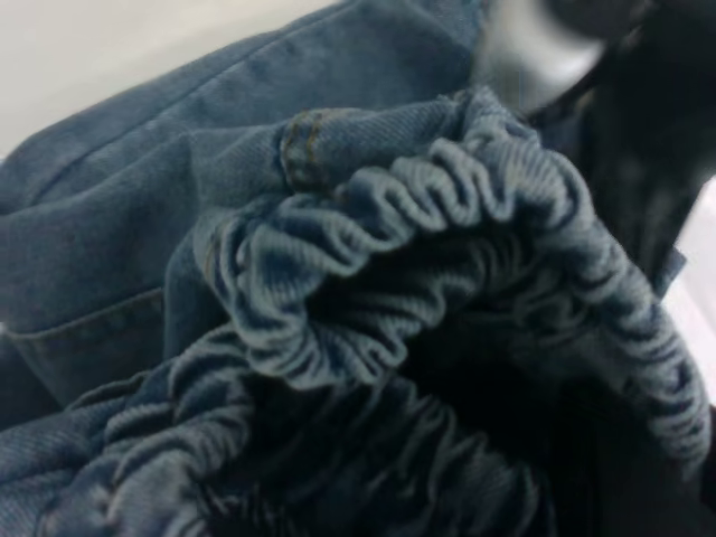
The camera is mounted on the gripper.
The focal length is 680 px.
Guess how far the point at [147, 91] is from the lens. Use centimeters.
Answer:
26.8 centimeters
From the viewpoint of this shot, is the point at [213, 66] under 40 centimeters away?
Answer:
yes
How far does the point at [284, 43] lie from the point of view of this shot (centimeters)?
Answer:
29.2 centimeters
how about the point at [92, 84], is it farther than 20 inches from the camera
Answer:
no
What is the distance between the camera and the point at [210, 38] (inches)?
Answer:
11.4 inches
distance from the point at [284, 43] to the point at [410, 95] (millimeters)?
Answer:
59 millimeters
